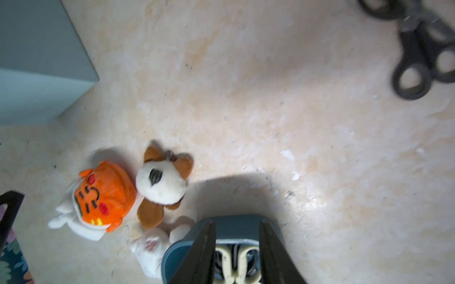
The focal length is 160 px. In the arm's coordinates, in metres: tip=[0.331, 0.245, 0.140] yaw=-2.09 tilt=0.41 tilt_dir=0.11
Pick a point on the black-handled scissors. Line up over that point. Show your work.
Black-handled scissors: pixel (411, 37)
Going straight down, the gripper lands at: (230, 231)
Offset right in the image ≈ 0.154 m
Offset up in the image ≈ 0.138 m
Image right, in the arm's axes = (cos(yaw), sin(yaw)) = (cos(-2.09), sin(-2.09)) = (-0.496, -0.868)
Image up, in the arm's axes = (-sin(yaw), cos(yaw)) = (0.868, -0.496)
Move = offset right × image right + offset up × image up = 0.154 × (-0.496, -0.868) + 0.138 × (0.868, -0.496) = (0.043, -0.202) m
New position = tip + move = (0.331, 0.245) + (0.043, -0.202) = (0.374, 0.043) m
Distance to move = √(0.043² + (-0.202)²) = 0.207 m
Lined up before the move (within 0.02 m)? 0.207 ≥ 0.02, so no
